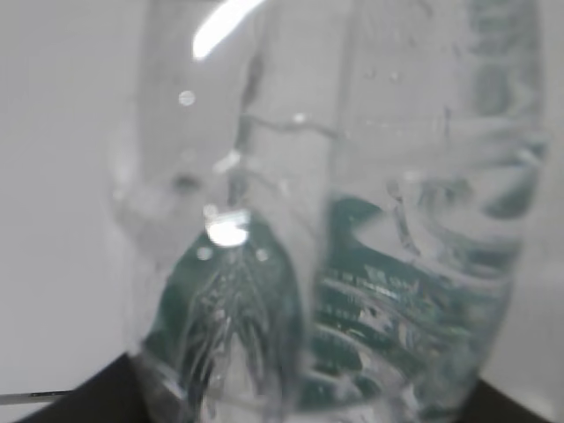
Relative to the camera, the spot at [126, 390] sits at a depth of 72 millimetres.
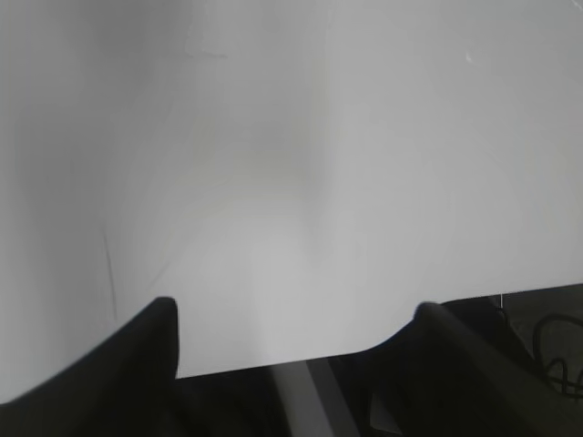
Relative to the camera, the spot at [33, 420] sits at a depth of 67 millimetres.
